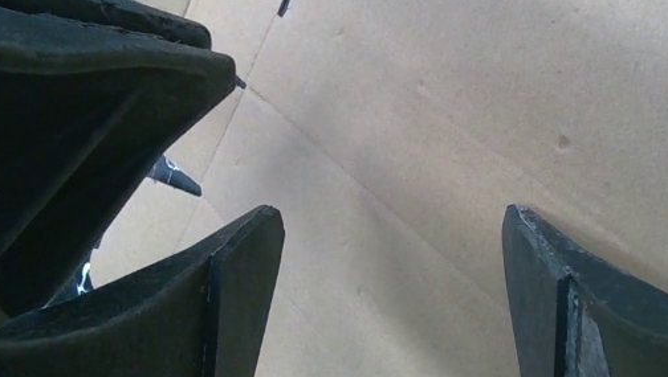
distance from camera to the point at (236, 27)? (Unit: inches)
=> approx. 9.4 inches
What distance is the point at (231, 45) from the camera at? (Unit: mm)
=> approx. 241 millimetres
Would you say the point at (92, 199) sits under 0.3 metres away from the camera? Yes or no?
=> yes
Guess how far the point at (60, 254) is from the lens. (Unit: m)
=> approx. 0.135 metres
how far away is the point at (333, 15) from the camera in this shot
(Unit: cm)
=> approx. 20.2 centimetres
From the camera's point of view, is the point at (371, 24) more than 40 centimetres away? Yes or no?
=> no
